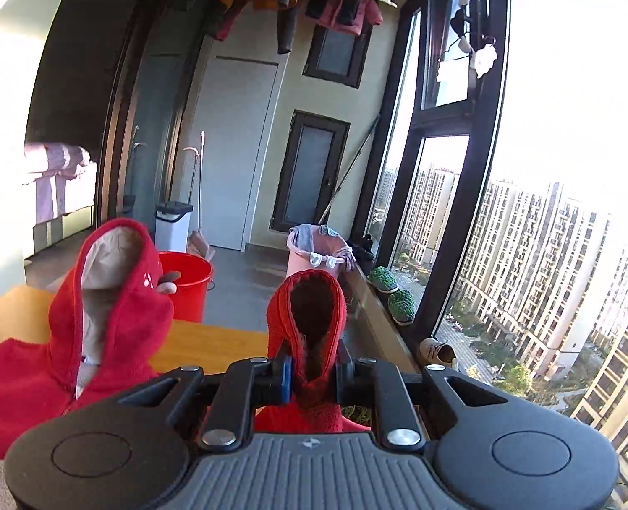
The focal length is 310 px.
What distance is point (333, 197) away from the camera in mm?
2514

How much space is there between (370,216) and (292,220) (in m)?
0.634

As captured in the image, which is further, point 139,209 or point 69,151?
point 139,209

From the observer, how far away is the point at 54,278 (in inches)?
53.38

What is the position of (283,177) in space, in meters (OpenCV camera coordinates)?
(-0.239, -0.625, 2.469)

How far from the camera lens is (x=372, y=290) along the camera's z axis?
1807 mm

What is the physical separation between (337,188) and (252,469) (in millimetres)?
2519

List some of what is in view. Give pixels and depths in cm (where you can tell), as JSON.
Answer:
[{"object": "white bin", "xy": [173, 226], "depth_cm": 186.7}, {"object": "pink laundry basket", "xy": [307, 251]}, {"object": "red bucket", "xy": [186, 276]}]

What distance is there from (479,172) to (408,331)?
745 mm

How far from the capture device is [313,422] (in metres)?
0.103

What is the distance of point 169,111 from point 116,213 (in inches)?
41.29

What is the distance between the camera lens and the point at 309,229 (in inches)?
93.04

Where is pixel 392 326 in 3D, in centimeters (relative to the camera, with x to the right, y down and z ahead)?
(37.1, 33.3, 142.5)

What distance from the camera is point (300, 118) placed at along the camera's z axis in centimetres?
231.9

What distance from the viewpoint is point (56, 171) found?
55.85 inches

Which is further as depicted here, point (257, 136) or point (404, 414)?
point (257, 136)

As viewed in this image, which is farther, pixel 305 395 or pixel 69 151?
pixel 69 151

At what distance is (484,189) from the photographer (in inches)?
41.81
